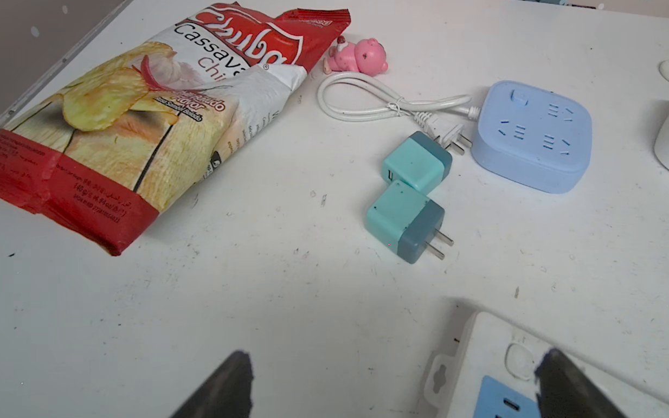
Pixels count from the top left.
In this picture, how far from the camera is the strip located at x=494, y=404 in inches?
7.6 inches
Guess how far point x=239, y=124 is from the lens. Use inches.
11.9 inches
how far the strip located at x=494, y=404 from point x=608, y=169
Use inches.
9.3 inches
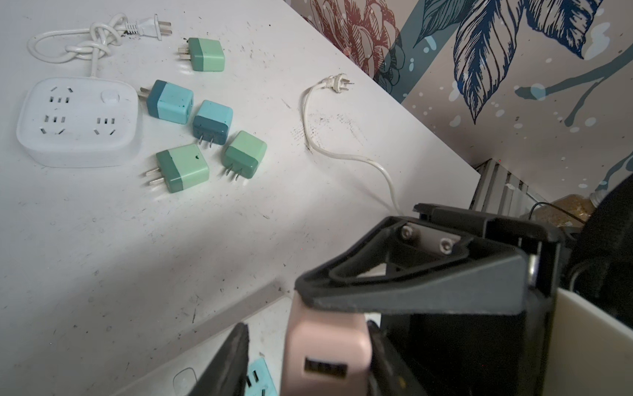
In this picture, how far from the camera is the blue socket located at x=258, y=385 in inches?
8.1 inches
Guess how far the pink plug located at x=324, y=357 is from the lens. Use inches.
2.9 inches
how far the pink plug located at x=324, y=357 from the blue socket located at x=258, y=385
Use inches.
6.9 inches
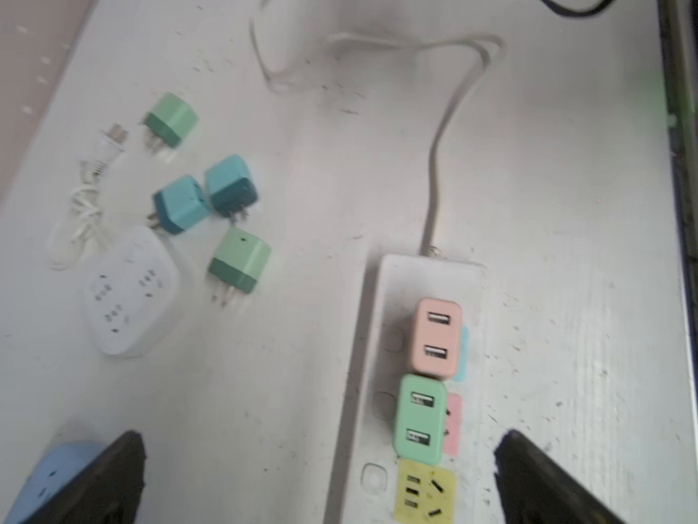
In this picture, how far from the camera is the pink plug located at x=436, y=337 in inches?
8.4 inches
Guess how far the green plug located at x=417, y=416 is from the lens. Use inches.
8.0 inches
how far the pink plug located at x=436, y=337 from point x=248, y=34
Use inches.
15.9 inches
